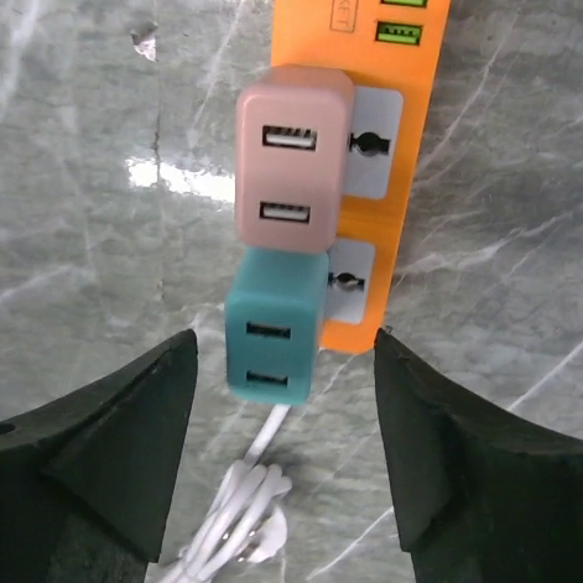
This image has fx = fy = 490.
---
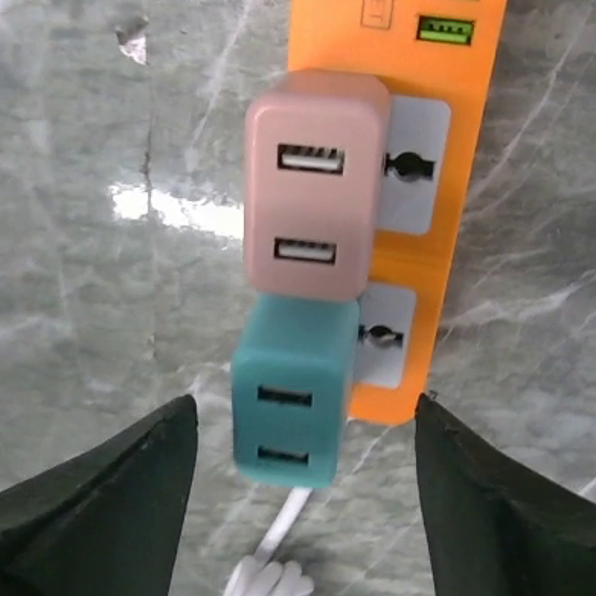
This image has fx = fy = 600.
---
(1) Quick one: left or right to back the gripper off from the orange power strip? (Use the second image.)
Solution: left
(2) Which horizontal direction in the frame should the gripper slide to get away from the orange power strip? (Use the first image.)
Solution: left
